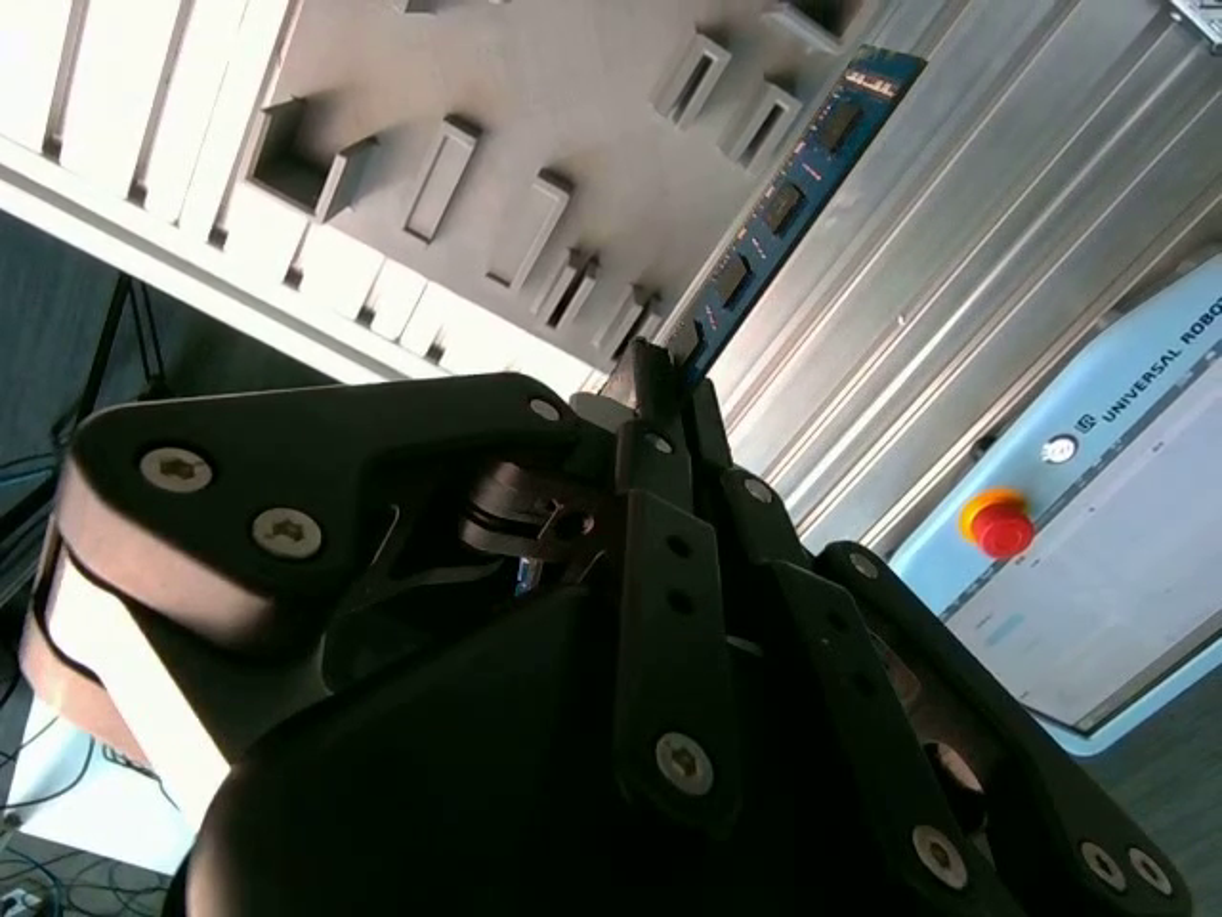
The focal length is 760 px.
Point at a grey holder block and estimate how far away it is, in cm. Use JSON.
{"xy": [694, 75], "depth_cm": 31.4}
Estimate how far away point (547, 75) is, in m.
0.33
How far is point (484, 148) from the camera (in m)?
0.34
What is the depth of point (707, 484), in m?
0.14
